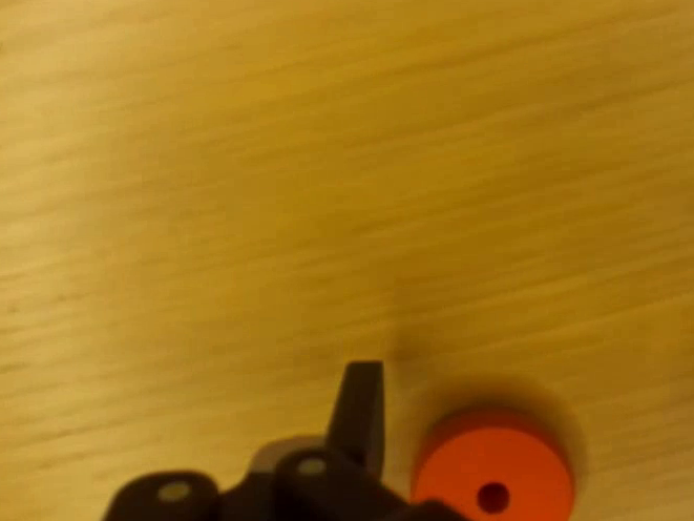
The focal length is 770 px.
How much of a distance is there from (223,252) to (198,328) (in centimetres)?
1.8

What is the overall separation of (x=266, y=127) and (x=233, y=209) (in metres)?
0.019

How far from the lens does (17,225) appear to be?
6.85 inches

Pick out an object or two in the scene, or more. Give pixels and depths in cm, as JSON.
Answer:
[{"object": "worktop", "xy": [193, 164], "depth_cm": 16.7}]

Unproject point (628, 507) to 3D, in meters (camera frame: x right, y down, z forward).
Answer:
(0.067, 0.059, 0.175)

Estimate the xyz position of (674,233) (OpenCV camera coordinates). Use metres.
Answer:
(0.071, -0.006, 0.159)

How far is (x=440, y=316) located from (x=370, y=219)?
2.7cm

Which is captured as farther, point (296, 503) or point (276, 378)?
point (276, 378)

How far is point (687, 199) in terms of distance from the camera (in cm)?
15.8

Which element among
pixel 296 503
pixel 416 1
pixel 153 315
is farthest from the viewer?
pixel 153 315

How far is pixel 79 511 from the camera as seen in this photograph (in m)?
0.189

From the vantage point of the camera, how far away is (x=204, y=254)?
0.562 feet

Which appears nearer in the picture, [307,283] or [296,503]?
[296,503]

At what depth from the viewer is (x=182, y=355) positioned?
177 mm

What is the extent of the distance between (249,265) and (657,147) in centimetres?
9.1

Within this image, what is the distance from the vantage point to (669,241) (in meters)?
0.160

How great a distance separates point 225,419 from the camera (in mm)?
180

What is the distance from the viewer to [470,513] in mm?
167
